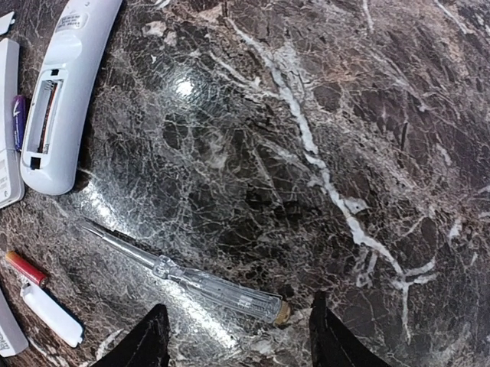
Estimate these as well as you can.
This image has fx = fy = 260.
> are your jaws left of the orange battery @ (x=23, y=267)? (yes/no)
no
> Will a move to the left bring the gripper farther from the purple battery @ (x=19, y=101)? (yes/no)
no
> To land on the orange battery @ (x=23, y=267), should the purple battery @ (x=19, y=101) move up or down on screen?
down
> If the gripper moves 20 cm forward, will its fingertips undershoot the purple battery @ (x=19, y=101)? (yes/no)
no
